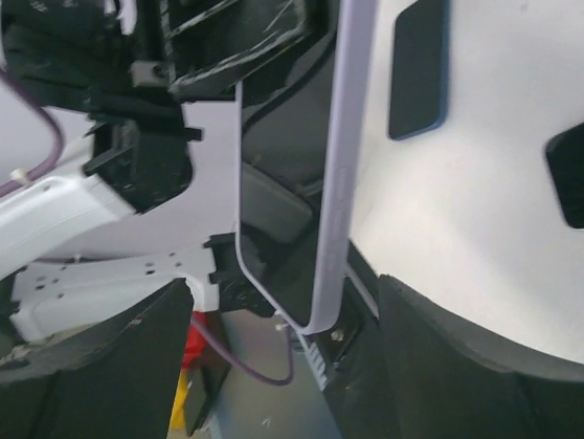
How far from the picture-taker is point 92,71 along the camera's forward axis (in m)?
0.245

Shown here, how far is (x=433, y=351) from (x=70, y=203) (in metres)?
0.289

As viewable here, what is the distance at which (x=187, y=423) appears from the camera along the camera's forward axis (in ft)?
2.658

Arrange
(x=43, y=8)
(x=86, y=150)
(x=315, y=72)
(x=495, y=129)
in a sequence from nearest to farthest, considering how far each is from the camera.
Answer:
(x=315, y=72) < (x=43, y=8) < (x=86, y=150) < (x=495, y=129)

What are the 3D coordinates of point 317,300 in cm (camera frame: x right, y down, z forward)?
(0.9, 2.9, 14.7)

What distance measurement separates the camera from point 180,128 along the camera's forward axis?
11.15 inches

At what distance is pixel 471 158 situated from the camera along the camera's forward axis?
356mm

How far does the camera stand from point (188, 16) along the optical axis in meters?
0.175

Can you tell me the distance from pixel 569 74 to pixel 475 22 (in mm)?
113

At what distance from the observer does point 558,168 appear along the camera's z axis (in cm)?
28.3

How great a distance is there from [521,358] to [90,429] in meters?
0.080

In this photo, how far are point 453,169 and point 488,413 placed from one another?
0.334 m

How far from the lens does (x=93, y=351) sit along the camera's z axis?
0.080 m

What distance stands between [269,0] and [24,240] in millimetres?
283

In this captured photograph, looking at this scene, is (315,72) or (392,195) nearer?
(315,72)

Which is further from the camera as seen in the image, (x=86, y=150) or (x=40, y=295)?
(x=40, y=295)

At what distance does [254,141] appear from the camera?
0.177 meters

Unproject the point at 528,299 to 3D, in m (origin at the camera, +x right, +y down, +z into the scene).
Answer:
(0.172, 0.058, 0.295)

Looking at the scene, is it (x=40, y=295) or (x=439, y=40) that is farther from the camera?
(x=439, y=40)

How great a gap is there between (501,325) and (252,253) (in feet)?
0.731

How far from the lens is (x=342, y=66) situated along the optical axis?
0.385 ft

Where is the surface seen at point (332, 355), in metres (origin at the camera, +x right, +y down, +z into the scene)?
(0.047, 0.160, 0.474)

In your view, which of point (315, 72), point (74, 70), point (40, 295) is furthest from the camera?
point (40, 295)
